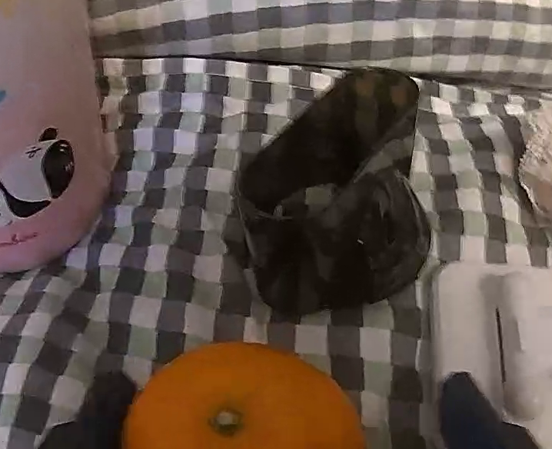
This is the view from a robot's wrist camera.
1. At what distance from the camera does the spot at x=374, y=161 appear?
about 12.5 cm
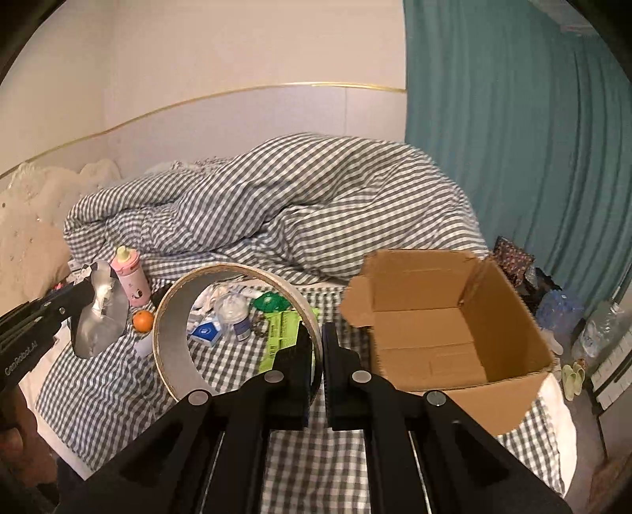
2. At what distance from the camera does the spot at x=171, y=146 appear?
about 121.8 cm
